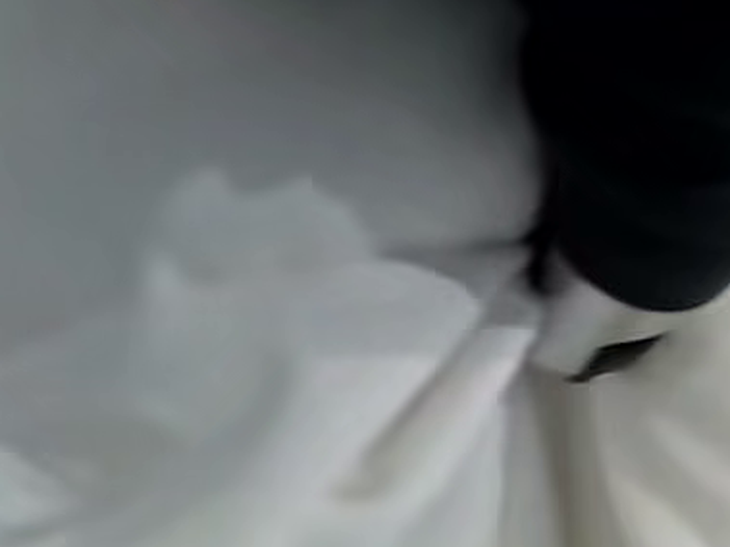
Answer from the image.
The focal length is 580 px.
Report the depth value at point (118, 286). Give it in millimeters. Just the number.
87
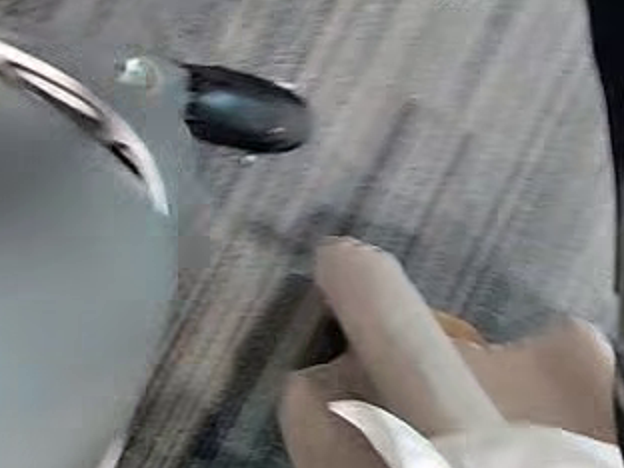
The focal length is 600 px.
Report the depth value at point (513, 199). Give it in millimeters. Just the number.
624
